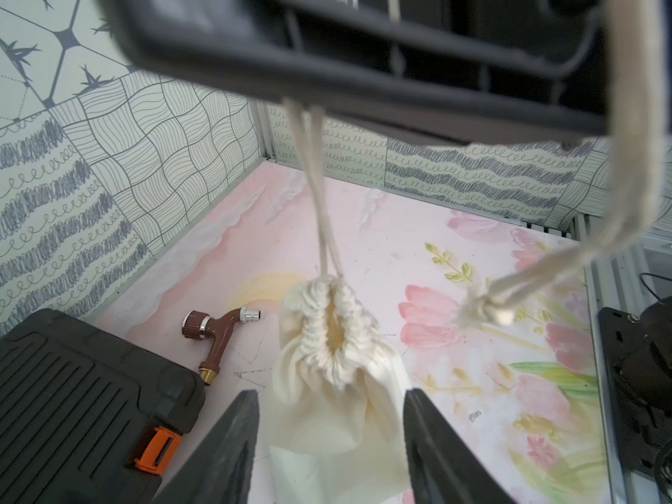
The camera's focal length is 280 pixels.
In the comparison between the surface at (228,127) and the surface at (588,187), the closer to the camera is the surface at (588,187).
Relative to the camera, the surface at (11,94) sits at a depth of 13.0 inches.
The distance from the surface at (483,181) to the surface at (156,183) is 26.1 inches.
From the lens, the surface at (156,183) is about 20.9 inches away.
